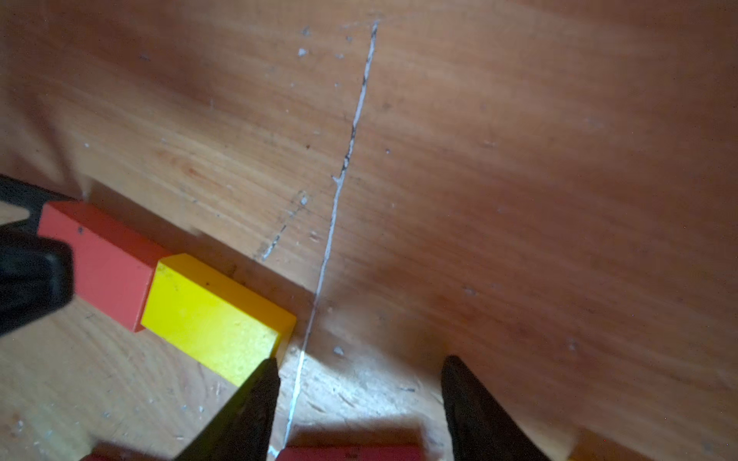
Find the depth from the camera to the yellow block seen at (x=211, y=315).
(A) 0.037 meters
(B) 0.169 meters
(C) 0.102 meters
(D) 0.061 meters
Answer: C
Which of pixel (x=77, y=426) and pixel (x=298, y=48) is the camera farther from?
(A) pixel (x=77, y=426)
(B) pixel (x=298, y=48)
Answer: A
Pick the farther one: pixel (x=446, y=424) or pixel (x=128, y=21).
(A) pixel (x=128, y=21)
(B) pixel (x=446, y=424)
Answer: A
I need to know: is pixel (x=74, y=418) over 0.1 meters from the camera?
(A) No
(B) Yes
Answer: B
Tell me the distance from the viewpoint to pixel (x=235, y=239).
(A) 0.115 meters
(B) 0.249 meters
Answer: A
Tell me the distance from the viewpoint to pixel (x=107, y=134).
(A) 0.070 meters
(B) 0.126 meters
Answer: B
